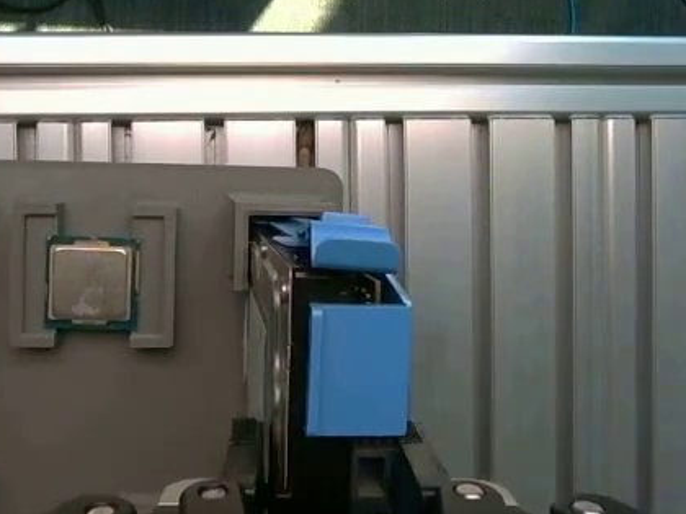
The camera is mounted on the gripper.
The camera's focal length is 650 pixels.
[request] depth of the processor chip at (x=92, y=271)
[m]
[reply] Seen from the camera, the processor chip at (x=92, y=271) lies at a depth of 0.258m.
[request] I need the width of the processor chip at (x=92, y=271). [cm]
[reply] The processor chip at (x=92, y=271) has a width of 3.5cm.
